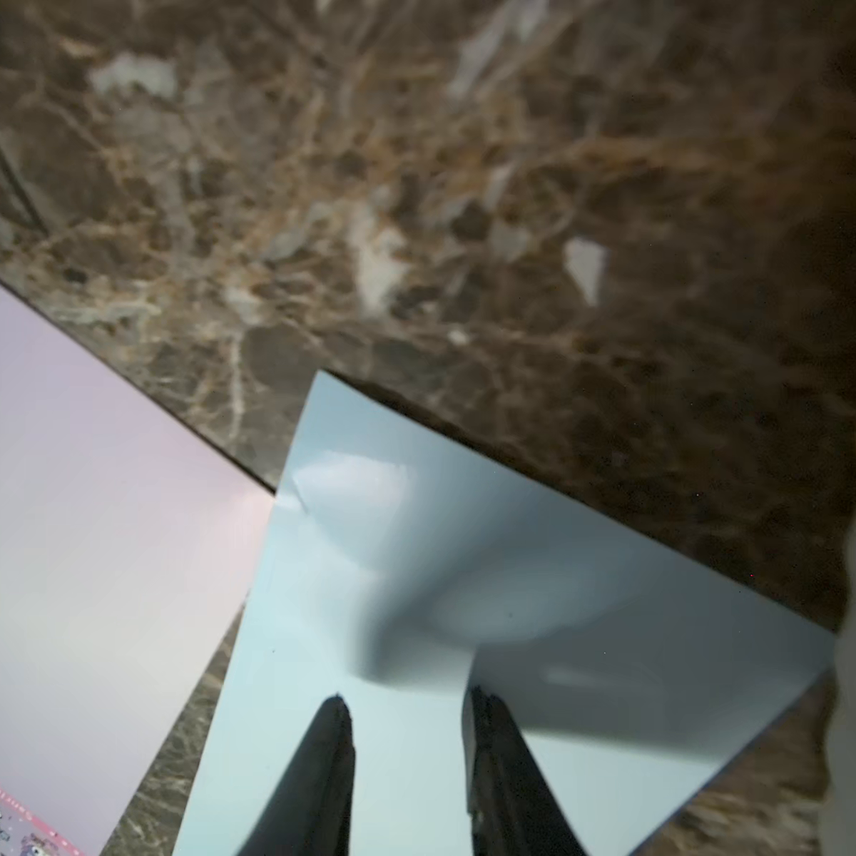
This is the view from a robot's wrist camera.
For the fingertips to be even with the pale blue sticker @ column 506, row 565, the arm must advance 0.5 cm.
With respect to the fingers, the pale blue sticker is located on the right.
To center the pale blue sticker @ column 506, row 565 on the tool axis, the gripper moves 1.7 cm right and 3.1 cm up.
